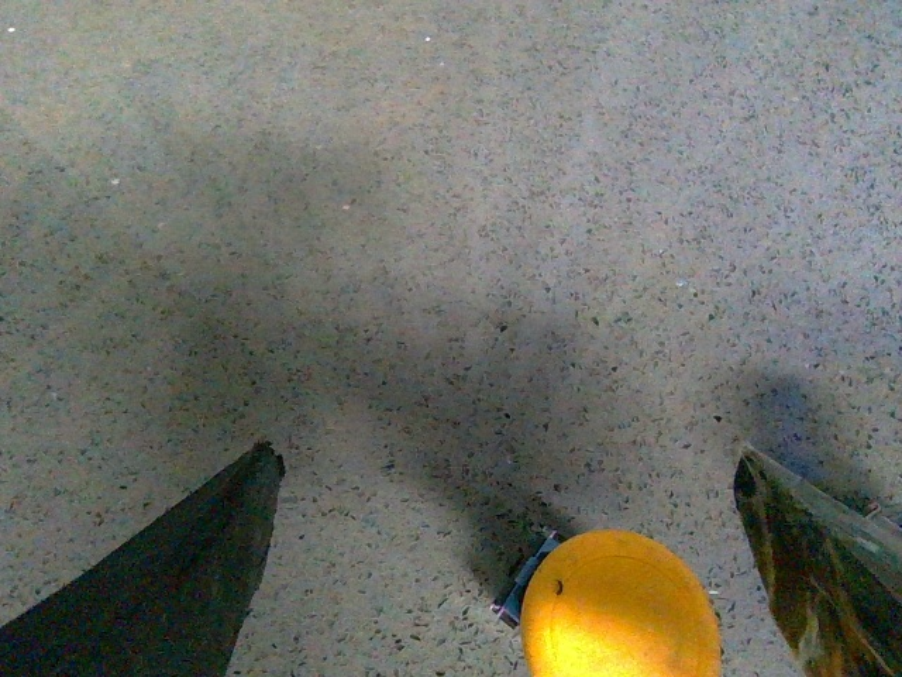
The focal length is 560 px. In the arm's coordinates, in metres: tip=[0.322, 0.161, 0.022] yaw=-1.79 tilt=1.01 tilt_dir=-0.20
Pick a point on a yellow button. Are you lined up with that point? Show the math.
Yellow button: at (620, 605)
Spot straight below the gripper: (476, 546)
Gap right in the image: about 0.024 m
Gap up in the image: about -0.021 m
Image right, in the arm's axes = (cos(yaw), sin(yaw)) = (cos(-1.79), sin(-1.79)) = (-0.217, -0.976)
Image up, in the arm's axes = (-sin(yaw), cos(yaw)) = (0.976, -0.217)
Move = gap right * image right + gap up * image up = 0.024 * (-0.217, -0.976) + (-0.021) * (0.976, -0.217) = (-0.026, -0.019) m
Target = tip + move = (0.322, 0.161) + (-0.026, -0.019) = (0.296, 0.142) m
Distance to move = sqrt((-0.026)^2 + (-0.019)^2) = 0.032 m
Lined up (within 0.02 m)? 0.032 >= 0.02, so no
